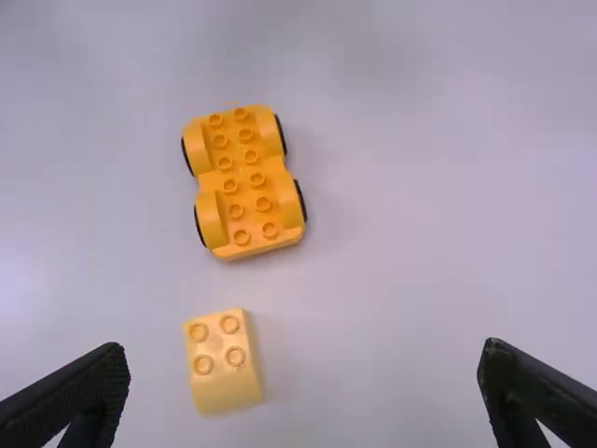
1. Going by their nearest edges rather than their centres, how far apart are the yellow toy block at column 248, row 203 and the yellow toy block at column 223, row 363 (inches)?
1.1in.
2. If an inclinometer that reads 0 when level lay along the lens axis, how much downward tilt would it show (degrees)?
68°.
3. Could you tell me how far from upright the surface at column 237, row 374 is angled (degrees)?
79°.
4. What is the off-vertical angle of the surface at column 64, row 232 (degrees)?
90°.
